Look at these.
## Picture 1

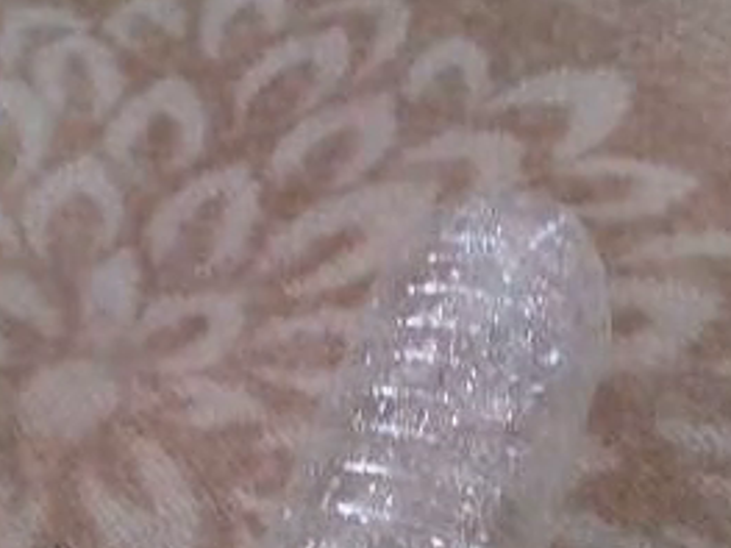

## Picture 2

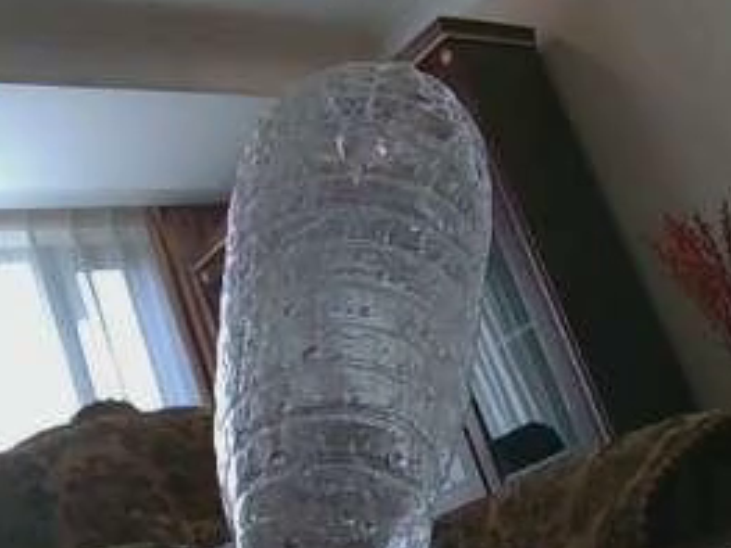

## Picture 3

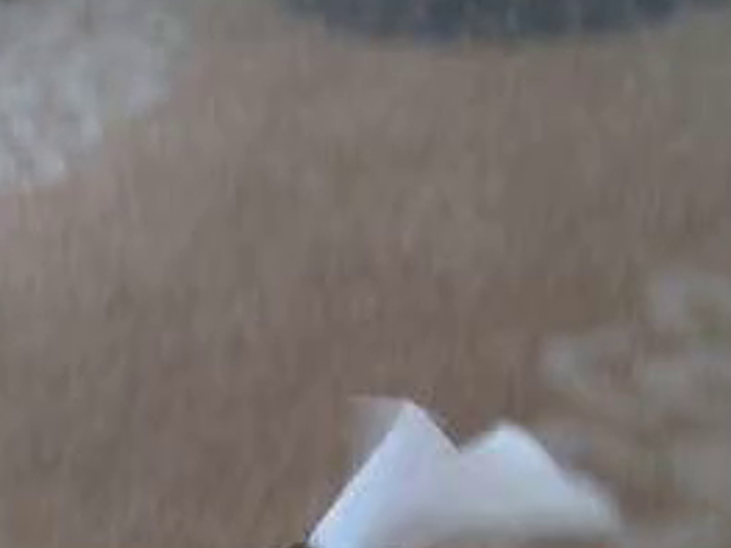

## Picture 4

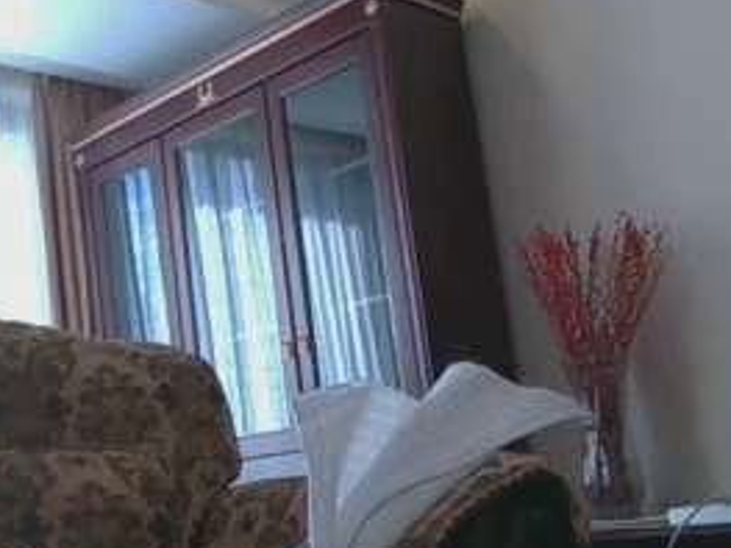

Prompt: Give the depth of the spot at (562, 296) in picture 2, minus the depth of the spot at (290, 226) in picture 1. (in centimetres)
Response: 263.7 centimetres

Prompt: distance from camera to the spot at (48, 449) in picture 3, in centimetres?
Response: 40.1 centimetres

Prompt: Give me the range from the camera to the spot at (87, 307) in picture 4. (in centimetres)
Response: 399.2 centimetres

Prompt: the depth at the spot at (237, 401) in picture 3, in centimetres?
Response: 41.3 centimetres

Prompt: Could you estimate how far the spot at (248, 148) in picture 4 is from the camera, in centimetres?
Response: 345.1 centimetres

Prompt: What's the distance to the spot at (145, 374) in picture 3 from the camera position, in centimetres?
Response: 43.2 centimetres

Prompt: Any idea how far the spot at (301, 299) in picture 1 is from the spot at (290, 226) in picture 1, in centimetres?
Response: 3.4 centimetres

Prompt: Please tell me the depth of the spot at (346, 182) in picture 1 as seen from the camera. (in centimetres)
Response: 38.3 centimetres

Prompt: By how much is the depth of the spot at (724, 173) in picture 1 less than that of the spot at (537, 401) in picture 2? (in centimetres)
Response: 272.5 centimetres

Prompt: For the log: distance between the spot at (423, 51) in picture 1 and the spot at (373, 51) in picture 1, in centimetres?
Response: 1.9 centimetres

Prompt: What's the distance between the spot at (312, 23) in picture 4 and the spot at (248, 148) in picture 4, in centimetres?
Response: 45.6 centimetres

